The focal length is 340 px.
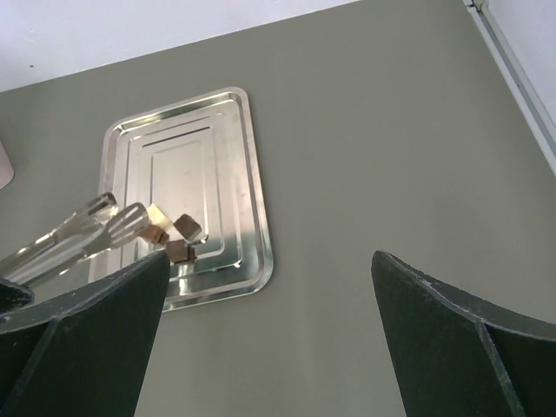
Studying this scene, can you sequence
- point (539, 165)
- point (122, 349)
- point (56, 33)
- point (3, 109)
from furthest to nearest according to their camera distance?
point (3, 109)
point (56, 33)
point (539, 165)
point (122, 349)

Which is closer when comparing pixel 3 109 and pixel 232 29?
pixel 232 29

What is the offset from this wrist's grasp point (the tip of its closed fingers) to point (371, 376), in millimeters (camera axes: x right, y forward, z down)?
(100, 199, 150)

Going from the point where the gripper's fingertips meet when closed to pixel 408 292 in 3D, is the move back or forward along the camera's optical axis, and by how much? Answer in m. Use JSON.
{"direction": "back", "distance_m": 0.040}

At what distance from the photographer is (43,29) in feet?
2.024

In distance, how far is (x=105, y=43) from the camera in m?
0.649

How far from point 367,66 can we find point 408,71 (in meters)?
0.063

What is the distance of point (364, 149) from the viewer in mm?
468

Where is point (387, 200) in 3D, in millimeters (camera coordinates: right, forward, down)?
(137, 429, -14)

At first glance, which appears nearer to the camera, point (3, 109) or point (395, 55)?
point (395, 55)

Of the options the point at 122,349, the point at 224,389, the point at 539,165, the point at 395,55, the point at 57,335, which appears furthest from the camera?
the point at 395,55

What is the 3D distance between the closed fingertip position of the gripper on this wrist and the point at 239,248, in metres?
0.299

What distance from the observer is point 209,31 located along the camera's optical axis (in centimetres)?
64.3

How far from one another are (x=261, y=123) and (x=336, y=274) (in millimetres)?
263

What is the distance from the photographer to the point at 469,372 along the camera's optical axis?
7.5cm

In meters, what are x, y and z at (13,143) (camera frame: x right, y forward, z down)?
(-0.505, 0.642, -0.129)

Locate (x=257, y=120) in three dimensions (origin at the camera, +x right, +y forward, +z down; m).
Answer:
(-0.032, 0.533, -0.143)

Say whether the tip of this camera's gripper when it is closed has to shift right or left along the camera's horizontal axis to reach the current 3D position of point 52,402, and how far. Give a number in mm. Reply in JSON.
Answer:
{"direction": "left", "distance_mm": 44}

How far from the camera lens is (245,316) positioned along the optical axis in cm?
40.4

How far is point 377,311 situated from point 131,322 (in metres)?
0.316

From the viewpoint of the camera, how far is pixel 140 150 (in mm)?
559

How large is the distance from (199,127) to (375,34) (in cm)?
33.0

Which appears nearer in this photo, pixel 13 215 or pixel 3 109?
pixel 13 215

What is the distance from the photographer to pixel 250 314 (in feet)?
1.324

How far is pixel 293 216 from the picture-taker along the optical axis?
447mm

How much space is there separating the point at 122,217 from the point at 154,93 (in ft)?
1.056

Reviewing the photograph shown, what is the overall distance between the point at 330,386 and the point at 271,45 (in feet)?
1.784
